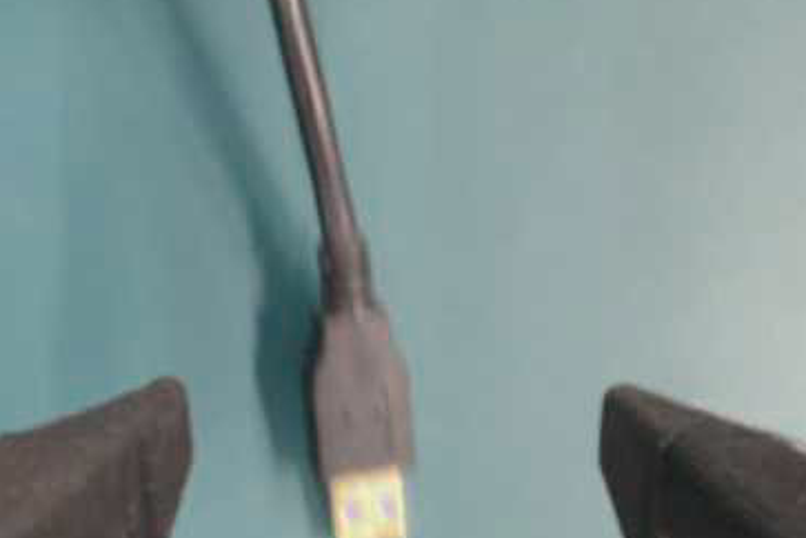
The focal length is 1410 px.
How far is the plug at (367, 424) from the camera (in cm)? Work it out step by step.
True size ~ 1.6 cm
Edge pixels: (317, 429), (410, 420)
Apparent size = sqrt((410 - 317)**2 + (429 - 420)**2) = 93 px
Distance from the camera = focal length * true size / apparent size = 1410 * 1.6 / 93 = 24.3 cm
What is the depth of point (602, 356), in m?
0.247
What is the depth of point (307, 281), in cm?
23.5
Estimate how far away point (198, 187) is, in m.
0.229
